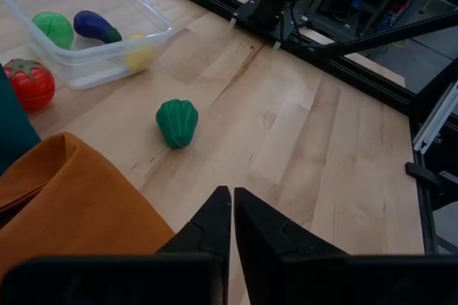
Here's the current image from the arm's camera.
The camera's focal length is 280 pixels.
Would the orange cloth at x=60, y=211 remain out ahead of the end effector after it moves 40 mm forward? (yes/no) yes
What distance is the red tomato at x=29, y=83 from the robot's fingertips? 267 mm
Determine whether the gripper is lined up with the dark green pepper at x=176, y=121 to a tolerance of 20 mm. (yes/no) no
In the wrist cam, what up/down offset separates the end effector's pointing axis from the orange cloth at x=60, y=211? 36 mm down
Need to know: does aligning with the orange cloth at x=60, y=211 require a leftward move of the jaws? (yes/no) yes
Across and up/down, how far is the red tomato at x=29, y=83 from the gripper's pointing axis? 190 mm left / 30 mm up
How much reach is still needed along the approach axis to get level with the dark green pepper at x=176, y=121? 210 mm
